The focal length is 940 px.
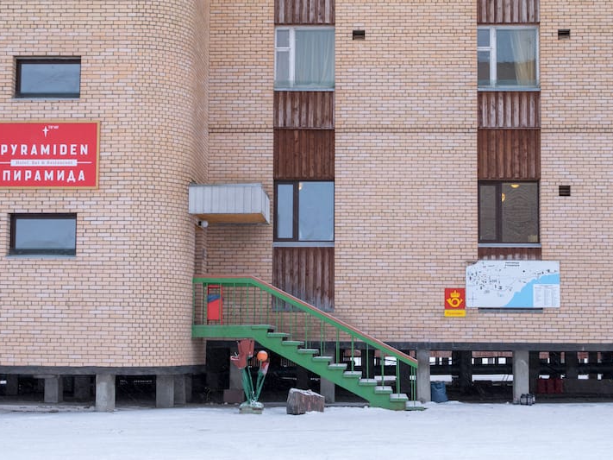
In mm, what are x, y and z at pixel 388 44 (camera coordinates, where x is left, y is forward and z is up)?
(-1708, 19499, 3866)

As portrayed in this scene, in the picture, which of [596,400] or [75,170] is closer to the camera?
[75,170]

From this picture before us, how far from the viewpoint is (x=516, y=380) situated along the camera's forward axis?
19.1m

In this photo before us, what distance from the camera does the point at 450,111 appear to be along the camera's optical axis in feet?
63.5

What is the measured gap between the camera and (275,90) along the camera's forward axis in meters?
19.6

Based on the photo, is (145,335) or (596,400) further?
(596,400)

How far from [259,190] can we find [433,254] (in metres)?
3.95

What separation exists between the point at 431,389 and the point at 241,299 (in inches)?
174

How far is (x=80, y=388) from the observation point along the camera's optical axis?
19.8m

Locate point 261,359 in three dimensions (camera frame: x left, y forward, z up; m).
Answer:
(0.79, 16.41, -2.27)

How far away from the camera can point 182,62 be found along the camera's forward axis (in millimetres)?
17720

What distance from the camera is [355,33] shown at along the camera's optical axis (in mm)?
19609

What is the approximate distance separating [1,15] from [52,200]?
3.62m

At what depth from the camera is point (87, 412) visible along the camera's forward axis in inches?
656

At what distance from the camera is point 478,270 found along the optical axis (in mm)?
19014

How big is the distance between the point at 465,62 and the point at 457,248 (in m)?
3.87

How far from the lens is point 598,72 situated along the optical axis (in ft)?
63.5

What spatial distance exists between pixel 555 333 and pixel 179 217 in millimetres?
7873

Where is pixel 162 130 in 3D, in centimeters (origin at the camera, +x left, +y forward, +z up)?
(267, 1733, 184)

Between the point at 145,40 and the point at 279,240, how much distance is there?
16.2 feet
